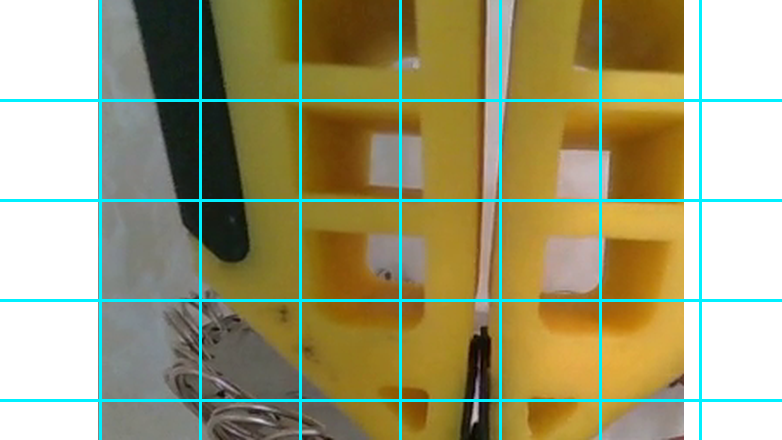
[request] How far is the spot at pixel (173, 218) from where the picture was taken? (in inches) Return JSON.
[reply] {"estimate_in": 9.9}
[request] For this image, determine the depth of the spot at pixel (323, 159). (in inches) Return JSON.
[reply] {"estimate_in": 2.6}
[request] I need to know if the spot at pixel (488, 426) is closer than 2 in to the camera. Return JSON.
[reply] {"estimate": false}
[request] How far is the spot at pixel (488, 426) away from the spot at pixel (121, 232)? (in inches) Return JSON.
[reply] {"estimate_in": 8.6}
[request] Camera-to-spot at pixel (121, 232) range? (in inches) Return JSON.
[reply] {"estimate_in": 10.1}
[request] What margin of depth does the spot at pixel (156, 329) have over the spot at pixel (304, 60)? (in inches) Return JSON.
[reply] {"estimate_in": 7.4}
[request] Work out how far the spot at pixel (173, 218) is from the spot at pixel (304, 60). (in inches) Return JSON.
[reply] {"estimate_in": 7.9}
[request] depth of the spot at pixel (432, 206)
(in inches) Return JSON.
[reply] {"estimate_in": 2.3}
